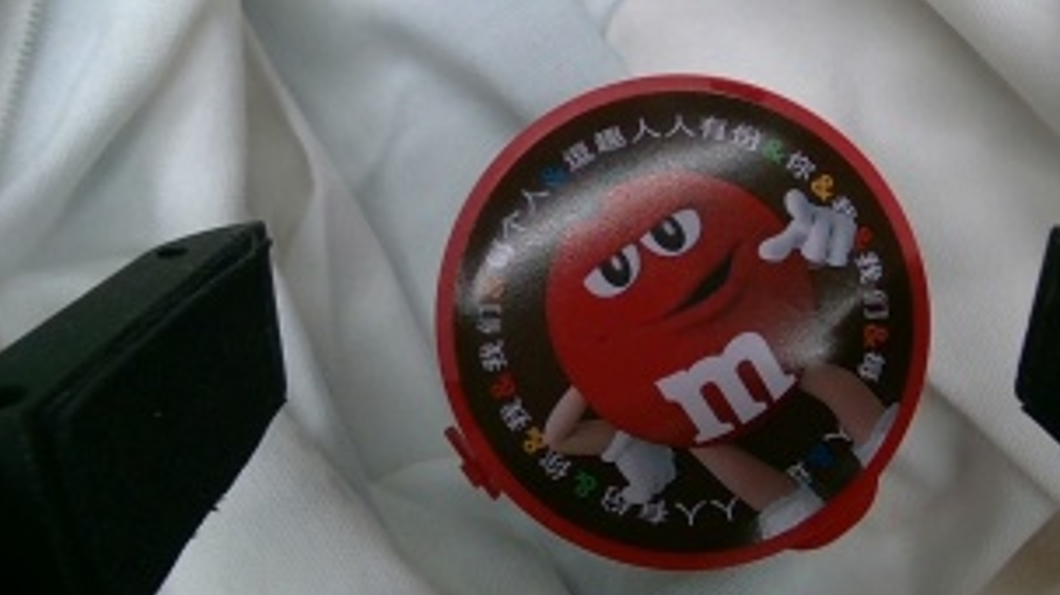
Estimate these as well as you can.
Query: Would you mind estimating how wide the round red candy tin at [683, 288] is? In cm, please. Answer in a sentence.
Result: I'd put it at 6.3 centimeters.
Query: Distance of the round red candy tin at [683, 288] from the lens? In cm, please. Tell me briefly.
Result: Close to 9.7 centimeters.
